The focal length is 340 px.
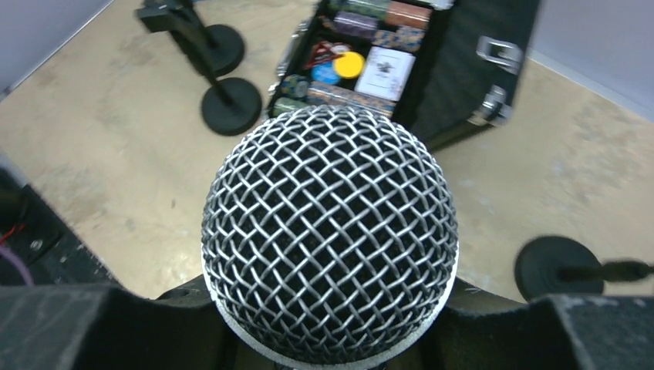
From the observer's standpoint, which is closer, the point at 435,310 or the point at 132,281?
the point at 435,310

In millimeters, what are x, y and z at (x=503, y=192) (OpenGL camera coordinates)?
(253, -4, -496)

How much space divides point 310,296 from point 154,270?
53.4 centimetres

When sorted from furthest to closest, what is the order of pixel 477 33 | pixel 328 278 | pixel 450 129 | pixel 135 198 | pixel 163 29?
1. pixel 135 198
2. pixel 477 33
3. pixel 163 29
4. pixel 450 129
5. pixel 328 278

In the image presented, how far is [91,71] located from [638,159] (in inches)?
37.49

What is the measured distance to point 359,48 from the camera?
0.572m

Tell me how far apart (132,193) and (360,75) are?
429mm

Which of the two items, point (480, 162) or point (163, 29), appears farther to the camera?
point (480, 162)

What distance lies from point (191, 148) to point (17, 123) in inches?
14.18

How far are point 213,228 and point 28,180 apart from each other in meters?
0.721

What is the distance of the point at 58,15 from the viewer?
0.671m

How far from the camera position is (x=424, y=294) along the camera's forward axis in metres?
0.072

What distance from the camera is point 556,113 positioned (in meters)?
0.524

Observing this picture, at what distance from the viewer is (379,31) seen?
1.821ft

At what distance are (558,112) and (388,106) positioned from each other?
0.275 metres

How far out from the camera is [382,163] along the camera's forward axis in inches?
2.82

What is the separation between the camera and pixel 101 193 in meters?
0.563

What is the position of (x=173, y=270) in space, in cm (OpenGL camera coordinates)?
(-24.6, -12.4, -51.1)

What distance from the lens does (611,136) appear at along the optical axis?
50.5 cm

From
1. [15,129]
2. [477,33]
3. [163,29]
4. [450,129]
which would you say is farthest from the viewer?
[15,129]

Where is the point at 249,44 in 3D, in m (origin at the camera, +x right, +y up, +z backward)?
(-0.157, 0.271, -0.623)

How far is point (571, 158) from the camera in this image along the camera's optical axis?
0.501 metres

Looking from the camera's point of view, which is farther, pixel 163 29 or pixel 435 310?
pixel 163 29
